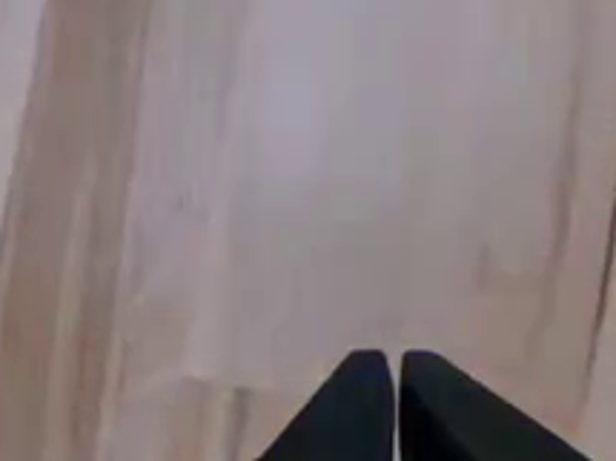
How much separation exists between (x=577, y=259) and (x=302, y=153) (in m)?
0.067

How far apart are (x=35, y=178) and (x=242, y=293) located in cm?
5.2

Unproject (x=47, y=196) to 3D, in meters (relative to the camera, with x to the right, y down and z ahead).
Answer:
(-0.058, -0.008, 0.206)

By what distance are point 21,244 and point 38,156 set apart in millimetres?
20

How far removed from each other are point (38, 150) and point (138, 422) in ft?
0.212

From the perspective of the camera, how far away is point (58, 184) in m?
0.206

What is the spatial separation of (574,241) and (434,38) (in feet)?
0.185

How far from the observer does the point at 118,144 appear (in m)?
0.207

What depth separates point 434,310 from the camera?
21.1 cm

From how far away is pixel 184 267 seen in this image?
0.683 ft

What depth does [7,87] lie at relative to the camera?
0.206m

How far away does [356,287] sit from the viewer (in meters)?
0.210

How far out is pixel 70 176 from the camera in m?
0.207

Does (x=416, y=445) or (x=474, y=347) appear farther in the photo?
(x=474, y=347)

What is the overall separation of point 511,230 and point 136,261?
85mm

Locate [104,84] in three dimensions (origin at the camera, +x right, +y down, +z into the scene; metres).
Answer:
(-0.045, -0.032, 0.207)

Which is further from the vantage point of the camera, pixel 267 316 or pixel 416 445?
pixel 267 316

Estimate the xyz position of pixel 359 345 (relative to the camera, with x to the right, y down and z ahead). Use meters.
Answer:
(0.012, 0.026, 0.210)

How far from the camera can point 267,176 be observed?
20.9 centimetres

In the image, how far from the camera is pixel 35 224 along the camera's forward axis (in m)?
0.206
